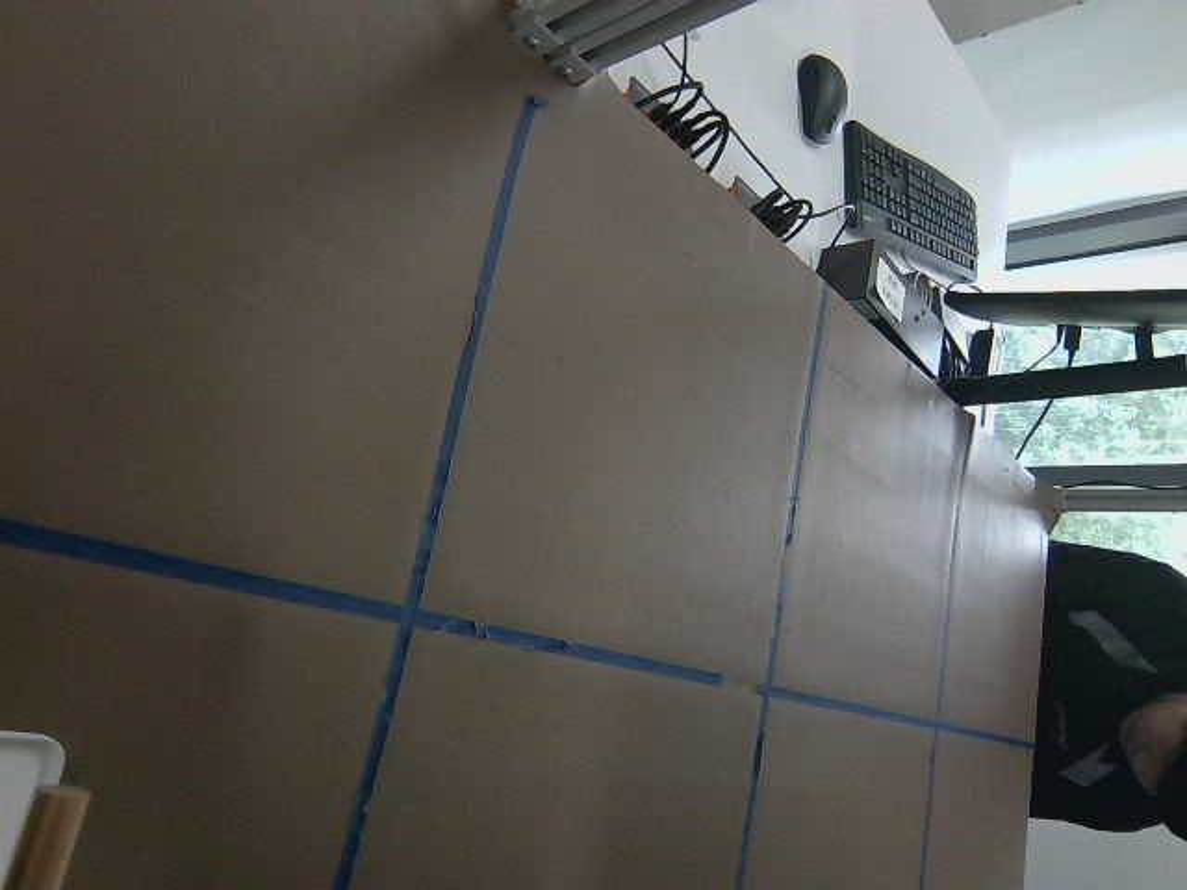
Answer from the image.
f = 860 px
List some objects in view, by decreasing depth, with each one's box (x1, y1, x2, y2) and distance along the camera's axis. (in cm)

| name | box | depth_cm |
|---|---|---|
| black keyboard | [844, 121, 977, 280] | 120.4 |
| black power supply box | [818, 241, 946, 380] | 109.5 |
| black computer mouse | [798, 54, 848, 145] | 104.1 |
| black monitor | [944, 289, 1187, 404] | 95.2 |
| black cable | [692, 111, 731, 172] | 80.9 |
| white tray | [0, 731, 65, 886] | 34.3 |
| wooden block | [7, 786, 91, 890] | 26.6 |

